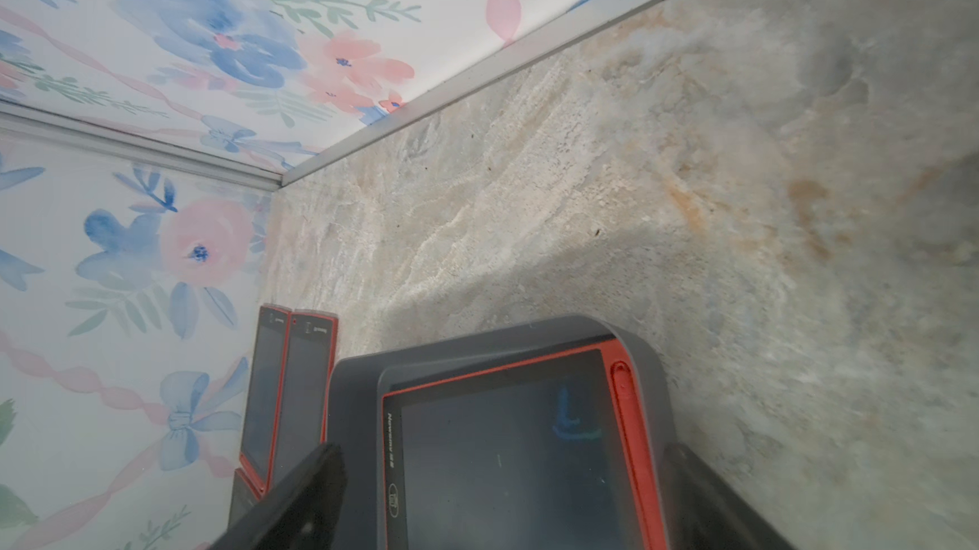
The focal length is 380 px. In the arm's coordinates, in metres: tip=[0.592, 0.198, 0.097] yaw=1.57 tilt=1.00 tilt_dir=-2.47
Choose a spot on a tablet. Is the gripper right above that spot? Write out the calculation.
Tablet: at (519, 483)
Where the gripper would land: (666, 418)
Gap right in the picture ≈ -0.082 m
Gap up in the picture ≈ -0.039 m
Picture right, in the arm's axes = (cos(yaw), sin(yaw)) = (cos(1.57), sin(1.57)) = (0.001, 1.000)
Picture up, in the arm's axes = (-sin(yaw), cos(yaw)) = (-1.000, 0.001)
Move = gap right × picture right + gap up × picture up = -0.082 × (0.001, 1.000) + (-0.039) × (-1.000, 0.001) = (0.039, -0.082) m
Target = tip + move = (0.592, 0.198) + (0.039, -0.082) = (0.631, 0.116) m
Distance to move = √(0.039² + (-0.082)²) = 0.091 m
Lined up (within 0.02 m)? 0.091 ≥ 0.02, so no
